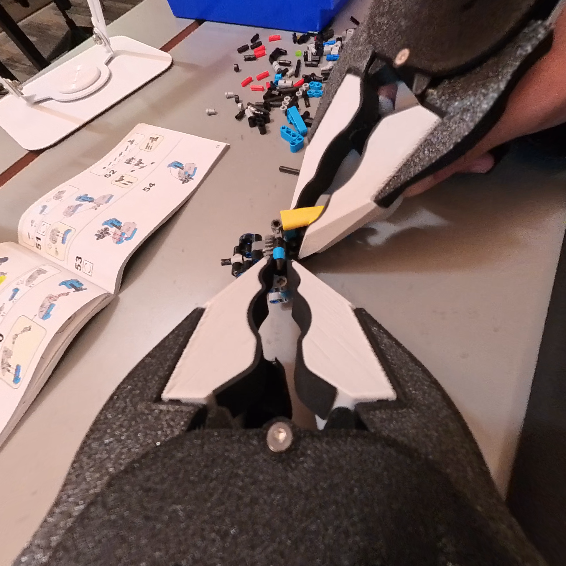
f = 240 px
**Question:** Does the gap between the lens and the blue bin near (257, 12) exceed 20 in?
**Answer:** No.

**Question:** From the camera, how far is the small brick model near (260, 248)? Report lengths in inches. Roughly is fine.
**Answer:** Approximately 6 in.

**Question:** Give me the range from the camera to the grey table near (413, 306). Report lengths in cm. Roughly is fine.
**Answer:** Approximately 16 cm.

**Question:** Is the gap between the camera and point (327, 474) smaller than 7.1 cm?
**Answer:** Yes.

